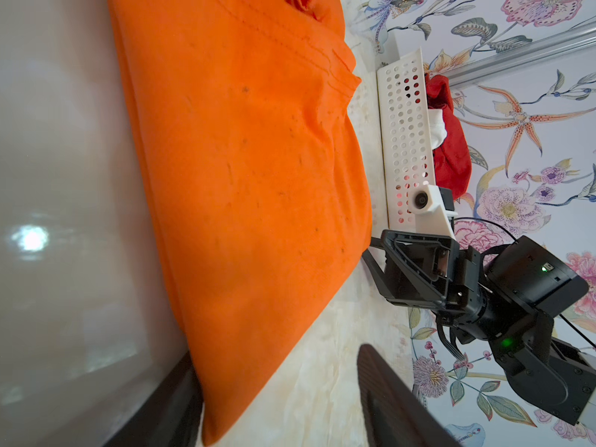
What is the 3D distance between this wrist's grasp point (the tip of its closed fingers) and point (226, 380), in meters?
0.022

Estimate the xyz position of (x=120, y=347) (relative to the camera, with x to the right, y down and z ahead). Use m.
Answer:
(-0.052, 0.034, 0.071)

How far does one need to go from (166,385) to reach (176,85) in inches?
3.38

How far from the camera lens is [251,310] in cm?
10.2

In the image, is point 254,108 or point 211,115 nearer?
point 211,115

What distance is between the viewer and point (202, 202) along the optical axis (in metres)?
0.085

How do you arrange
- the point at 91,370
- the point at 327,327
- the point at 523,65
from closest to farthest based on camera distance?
the point at 91,370, the point at 327,327, the point at 523,65

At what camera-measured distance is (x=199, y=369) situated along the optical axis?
0.083m

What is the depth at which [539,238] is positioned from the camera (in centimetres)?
60.5

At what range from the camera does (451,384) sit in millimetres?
648

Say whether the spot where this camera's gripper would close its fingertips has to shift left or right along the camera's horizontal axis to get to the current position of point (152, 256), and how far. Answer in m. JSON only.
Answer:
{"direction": "left", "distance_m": 0.043}

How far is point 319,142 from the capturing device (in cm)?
15.6

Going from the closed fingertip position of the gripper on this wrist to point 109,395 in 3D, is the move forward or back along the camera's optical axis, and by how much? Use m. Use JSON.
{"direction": "back", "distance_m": 0.028}

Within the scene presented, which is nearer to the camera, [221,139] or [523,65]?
[221,139]

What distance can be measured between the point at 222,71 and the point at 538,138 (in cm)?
79.7

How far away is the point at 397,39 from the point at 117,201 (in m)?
0.709

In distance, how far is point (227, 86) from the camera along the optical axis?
9.6 centimetres

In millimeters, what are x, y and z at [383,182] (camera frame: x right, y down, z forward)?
(153, -70, 463)

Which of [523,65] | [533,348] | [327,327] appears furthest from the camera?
[523,65]

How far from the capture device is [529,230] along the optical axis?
613mm

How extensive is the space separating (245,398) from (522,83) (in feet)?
2.834

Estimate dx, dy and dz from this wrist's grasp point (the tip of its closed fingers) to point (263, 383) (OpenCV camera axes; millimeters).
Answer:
(-9, 13, 7)

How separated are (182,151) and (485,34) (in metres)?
0.781

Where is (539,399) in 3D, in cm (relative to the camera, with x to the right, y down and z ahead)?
(24.3, 16.7, 27.2)

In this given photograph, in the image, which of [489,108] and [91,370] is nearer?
[91,370]

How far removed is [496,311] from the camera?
11.87 inches

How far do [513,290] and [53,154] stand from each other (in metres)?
0.383
